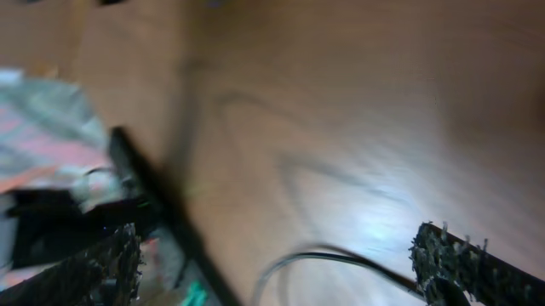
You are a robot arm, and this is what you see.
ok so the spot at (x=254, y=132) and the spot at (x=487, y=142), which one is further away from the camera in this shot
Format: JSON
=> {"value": "spot at (x=254, y=132)"}
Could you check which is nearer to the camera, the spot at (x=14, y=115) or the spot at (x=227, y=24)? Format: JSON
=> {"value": "spot at (x=227, y=24)"}
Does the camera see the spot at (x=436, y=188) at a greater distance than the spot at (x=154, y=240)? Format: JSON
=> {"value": false}
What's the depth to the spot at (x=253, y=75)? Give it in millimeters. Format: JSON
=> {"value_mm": 264}
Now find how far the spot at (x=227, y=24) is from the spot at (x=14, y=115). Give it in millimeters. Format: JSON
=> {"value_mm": 716}
